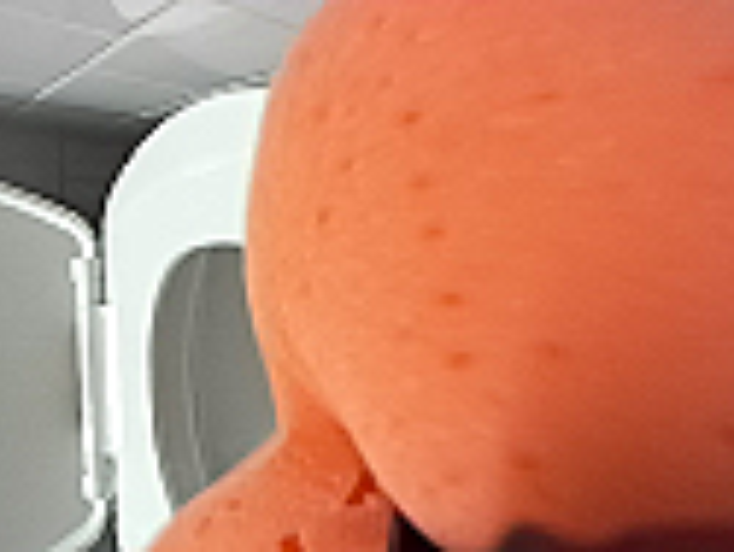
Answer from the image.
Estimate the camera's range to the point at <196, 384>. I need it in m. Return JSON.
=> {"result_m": 0.424}
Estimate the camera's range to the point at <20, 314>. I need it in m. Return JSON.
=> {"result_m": 0.416}
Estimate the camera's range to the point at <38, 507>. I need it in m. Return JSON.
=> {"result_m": 0.420}
